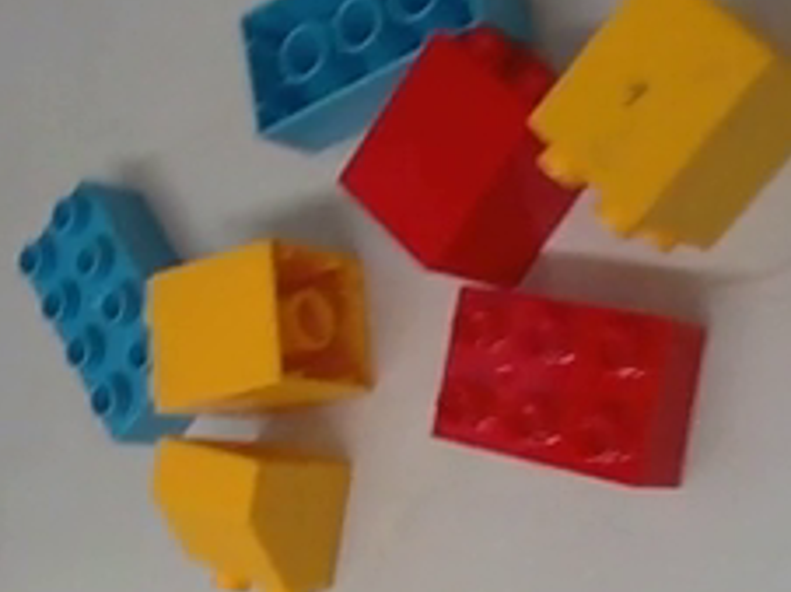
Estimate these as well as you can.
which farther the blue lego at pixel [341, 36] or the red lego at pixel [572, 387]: the blue lego
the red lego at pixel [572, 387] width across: 3.1 cm
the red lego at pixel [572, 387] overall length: 5.0 cm
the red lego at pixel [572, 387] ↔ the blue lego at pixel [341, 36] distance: 9.8 cm
